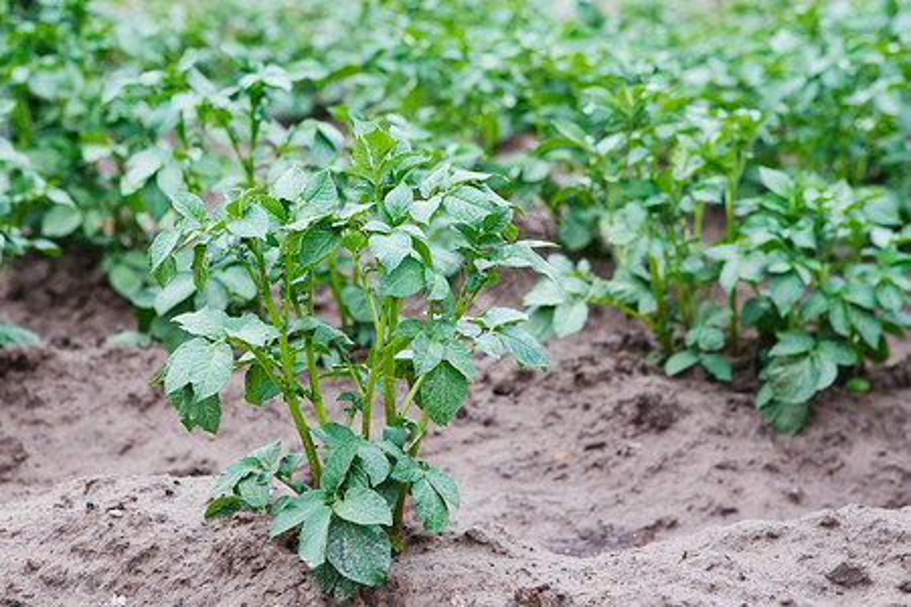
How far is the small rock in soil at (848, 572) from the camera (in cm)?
233.4
